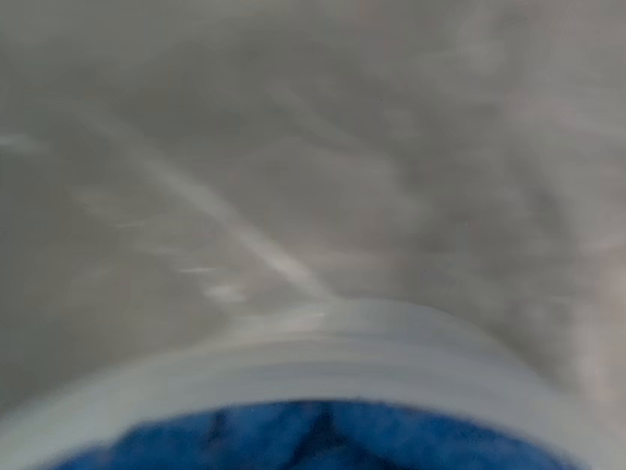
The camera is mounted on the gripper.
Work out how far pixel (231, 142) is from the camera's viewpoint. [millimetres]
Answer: 154 mm
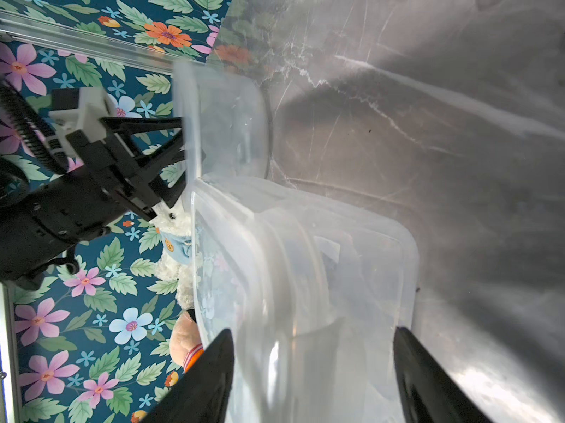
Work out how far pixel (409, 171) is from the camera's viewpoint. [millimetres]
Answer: 111 mm
